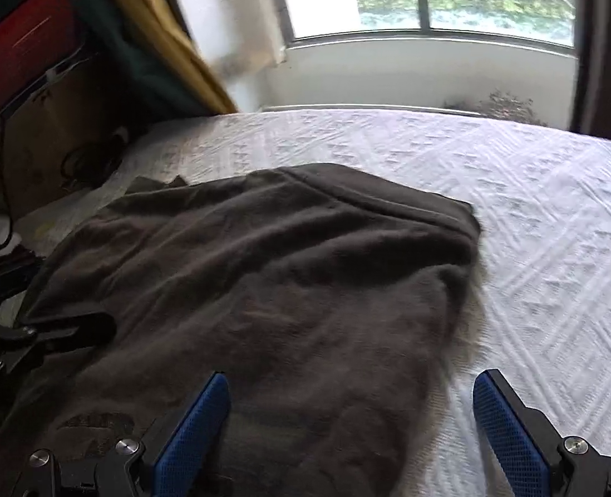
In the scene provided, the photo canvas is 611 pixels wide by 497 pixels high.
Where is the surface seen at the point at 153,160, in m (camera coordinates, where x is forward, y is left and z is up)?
(0.315, 0.154, 0.091)

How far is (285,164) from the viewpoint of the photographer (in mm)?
238

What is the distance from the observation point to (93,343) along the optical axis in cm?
13.5

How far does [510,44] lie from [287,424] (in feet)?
5.405

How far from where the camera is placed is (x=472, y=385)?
0.338ft

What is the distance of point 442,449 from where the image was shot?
9.1 centimetres

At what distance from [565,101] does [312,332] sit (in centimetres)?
165.5

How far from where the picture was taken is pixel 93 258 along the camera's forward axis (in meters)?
0.180

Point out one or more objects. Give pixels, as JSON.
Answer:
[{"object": "cardboard box", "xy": [48, 135]}]

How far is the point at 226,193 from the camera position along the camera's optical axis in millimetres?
188

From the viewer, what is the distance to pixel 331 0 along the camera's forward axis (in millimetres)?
1429

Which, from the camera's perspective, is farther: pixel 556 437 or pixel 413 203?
pixel 413 203

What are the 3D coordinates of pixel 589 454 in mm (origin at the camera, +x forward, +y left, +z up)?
(48, -65, -47)

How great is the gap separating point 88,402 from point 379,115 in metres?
0.276

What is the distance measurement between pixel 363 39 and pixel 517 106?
2.552 feet

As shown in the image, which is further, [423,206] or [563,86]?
[563,86]

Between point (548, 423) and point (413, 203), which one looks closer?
point (548, 423)

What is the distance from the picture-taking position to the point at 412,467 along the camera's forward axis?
0.293ft
